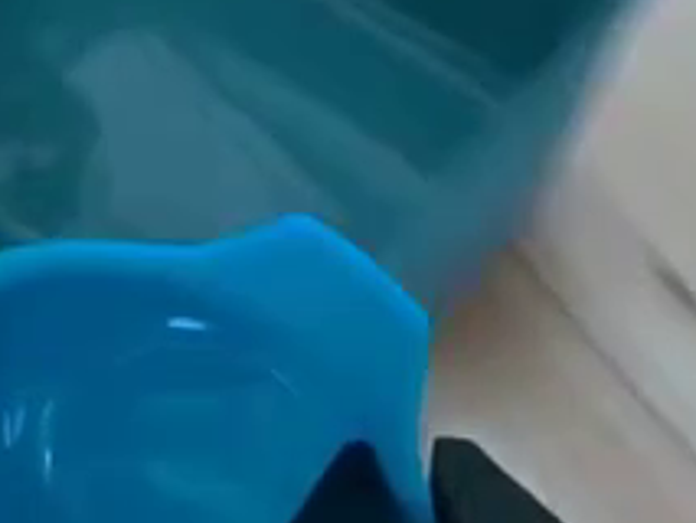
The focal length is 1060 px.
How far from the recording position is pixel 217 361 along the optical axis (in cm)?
10.9

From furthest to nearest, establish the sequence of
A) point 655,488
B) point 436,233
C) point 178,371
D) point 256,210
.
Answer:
point 256,210, point 655,488, point 436,233, point 178,371

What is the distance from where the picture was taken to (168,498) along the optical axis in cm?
10.9

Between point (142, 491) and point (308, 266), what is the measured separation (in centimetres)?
3.1

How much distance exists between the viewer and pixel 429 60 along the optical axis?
28.0 cm

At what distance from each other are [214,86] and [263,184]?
0.034 metres

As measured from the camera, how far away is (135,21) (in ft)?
0.960

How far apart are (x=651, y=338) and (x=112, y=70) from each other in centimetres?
15.4

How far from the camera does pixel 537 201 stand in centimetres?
25.6

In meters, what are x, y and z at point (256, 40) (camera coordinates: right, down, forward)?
(-0.025, -0.059, 0.288)

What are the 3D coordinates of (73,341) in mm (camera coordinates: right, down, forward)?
(-30, 9, 113)

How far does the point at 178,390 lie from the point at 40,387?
0.051ft

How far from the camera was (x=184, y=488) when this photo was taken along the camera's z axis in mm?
109

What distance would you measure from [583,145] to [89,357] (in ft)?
0.614

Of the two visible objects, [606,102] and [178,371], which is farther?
[606,102]

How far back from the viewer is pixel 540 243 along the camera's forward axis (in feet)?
0.853

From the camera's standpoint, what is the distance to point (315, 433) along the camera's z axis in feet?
0.344

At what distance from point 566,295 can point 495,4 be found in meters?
0.073

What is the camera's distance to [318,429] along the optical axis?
10.5 cm

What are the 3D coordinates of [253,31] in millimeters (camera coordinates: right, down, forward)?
(-26, -62, 289)

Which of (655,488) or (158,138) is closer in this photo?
(655,488)

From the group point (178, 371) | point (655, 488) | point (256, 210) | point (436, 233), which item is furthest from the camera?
point (256, 210)

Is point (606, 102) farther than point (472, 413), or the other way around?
point (606, 102)
